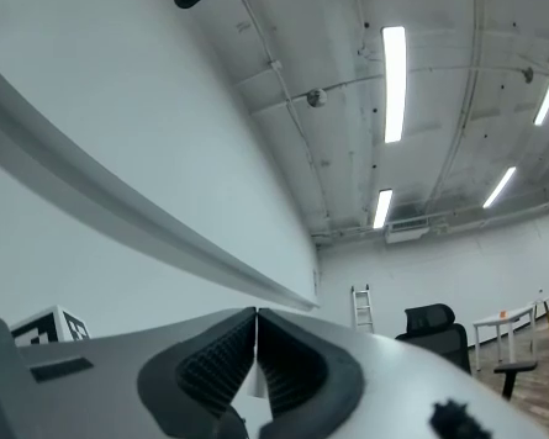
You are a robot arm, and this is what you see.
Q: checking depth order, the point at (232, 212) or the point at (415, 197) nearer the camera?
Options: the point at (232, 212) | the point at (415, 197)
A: the point at (232, 212)
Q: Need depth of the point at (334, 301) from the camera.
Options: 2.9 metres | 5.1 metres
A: 5.1 metres
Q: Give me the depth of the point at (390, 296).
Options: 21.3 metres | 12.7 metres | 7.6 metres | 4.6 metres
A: 4.6 metres
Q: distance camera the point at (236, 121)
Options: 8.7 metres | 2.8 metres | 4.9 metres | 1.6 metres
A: 1.6 metres
